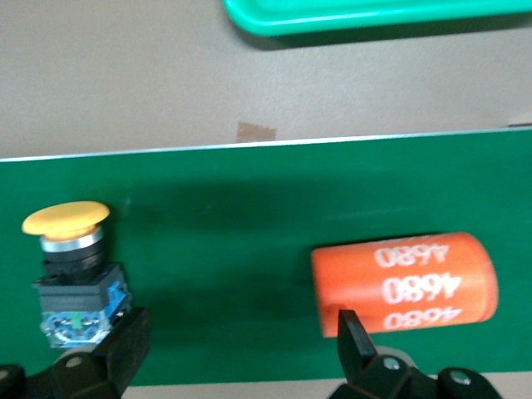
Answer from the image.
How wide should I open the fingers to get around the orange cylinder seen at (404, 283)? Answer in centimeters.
5
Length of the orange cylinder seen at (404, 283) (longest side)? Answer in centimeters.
9
